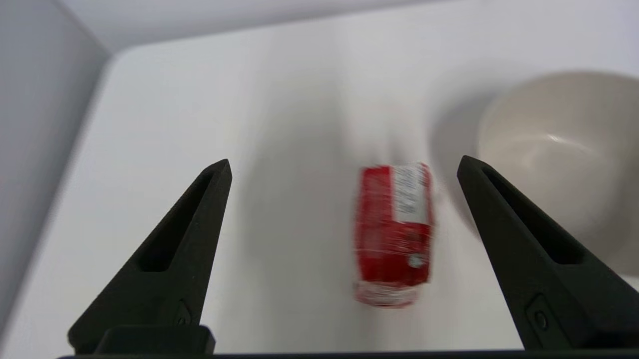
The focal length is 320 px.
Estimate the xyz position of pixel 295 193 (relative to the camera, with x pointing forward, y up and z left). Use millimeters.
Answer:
(237, -7, 21)

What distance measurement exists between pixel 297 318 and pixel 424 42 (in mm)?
254

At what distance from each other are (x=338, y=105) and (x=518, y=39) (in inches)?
6.60

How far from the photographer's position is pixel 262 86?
0.954 ft

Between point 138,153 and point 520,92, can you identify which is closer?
point 520,92

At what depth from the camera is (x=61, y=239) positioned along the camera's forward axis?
24.6cm

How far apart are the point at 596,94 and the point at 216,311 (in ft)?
0.87

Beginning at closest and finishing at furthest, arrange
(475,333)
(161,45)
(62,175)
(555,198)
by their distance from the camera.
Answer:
(475,333)
(555,198)
(62,175)
(161,45)

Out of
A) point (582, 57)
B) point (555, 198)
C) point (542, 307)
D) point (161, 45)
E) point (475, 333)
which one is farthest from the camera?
point (161, 45)

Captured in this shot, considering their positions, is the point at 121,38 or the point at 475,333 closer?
the point at 475,333

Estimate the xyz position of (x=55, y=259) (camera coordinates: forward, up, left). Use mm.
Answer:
(238, -57, 201)

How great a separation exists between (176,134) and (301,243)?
151 millimetres

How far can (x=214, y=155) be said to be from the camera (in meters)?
0.26

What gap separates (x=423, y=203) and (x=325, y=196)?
0.364ft

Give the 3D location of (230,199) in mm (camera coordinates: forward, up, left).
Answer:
(242, -12, 70)

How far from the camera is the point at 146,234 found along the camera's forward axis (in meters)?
0.24

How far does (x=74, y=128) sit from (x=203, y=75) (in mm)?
136

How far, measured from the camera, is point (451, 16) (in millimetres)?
300

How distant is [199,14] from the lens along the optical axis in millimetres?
322

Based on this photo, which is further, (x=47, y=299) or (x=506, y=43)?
(x=506, y=43)

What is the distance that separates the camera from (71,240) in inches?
9.60

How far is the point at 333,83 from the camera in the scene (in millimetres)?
281

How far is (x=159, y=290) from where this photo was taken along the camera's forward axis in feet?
0.23
